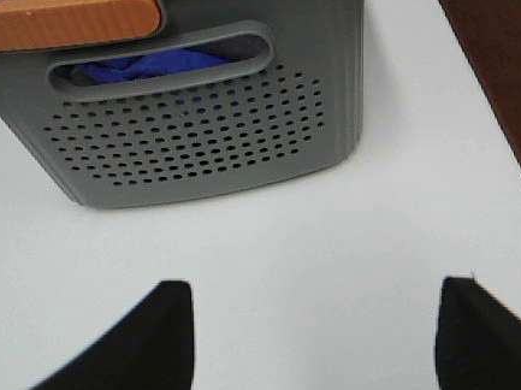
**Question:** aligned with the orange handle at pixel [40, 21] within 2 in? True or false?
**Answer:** false

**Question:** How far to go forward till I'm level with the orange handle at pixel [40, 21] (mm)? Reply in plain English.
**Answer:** Along the gripper's pointing direction, the orange handle at pixel [40, 21] lies ahead of the fingertips by 183 mm.

